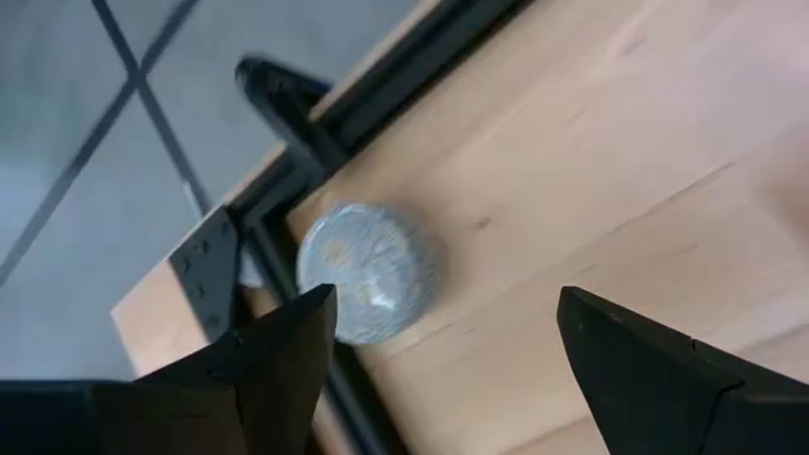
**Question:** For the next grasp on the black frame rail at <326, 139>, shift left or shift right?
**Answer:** left

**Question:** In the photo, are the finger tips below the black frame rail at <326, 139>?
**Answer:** yes

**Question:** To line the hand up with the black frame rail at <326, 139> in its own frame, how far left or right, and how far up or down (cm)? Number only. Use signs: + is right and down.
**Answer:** -5.0, -3.0

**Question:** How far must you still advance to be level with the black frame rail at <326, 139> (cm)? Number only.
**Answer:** 10.5

